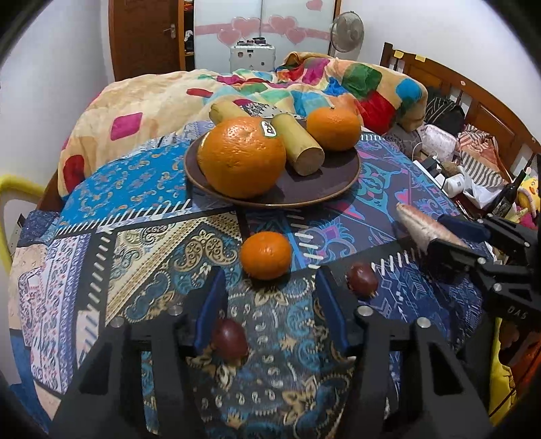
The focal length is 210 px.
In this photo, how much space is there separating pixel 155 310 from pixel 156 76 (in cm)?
95.0

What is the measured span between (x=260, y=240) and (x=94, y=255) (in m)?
0.16

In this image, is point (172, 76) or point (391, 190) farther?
point (172, 76)

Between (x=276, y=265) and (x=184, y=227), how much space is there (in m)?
0.09

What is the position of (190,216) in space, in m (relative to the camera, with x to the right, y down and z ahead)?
(-0.071, -0.001, 0.176)

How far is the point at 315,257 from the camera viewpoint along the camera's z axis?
0.15m

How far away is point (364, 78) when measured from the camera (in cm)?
54.9

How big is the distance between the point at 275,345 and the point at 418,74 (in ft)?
5.47

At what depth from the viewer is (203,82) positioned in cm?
60.3

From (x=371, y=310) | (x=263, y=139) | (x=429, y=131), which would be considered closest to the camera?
(x=371, y=310)

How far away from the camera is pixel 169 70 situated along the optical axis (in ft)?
5.73

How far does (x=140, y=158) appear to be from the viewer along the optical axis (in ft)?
0.76

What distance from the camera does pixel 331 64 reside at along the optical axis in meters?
0.64

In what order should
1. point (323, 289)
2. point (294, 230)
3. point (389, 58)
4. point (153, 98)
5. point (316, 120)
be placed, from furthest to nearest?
point (389, 58) > point (153, 98) > point (316, 120) > point (294, 230) > point (323, 289)

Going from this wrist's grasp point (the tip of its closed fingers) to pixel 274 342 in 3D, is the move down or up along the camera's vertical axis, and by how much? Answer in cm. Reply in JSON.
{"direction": "down", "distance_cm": 4.0}

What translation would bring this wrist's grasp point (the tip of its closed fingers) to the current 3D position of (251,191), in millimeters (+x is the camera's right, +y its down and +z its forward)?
(-14, -54, 20)

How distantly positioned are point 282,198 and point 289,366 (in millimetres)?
127

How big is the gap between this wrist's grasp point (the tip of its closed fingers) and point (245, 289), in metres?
0.02

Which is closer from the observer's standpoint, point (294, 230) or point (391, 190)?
point (294, 230)

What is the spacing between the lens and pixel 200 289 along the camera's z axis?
94 millimetres

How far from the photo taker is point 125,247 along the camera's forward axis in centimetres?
14.8

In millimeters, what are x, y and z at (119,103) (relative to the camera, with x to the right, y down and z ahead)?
(-450, -341, 423)

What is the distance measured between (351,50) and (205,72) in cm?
143.8

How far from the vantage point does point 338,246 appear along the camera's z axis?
0.16m

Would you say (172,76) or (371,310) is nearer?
(371,310)

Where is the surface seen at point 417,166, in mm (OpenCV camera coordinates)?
(226, -78, 257)

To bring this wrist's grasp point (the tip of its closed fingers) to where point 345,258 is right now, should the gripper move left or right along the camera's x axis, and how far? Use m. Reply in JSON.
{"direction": "right", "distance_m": 0.057}
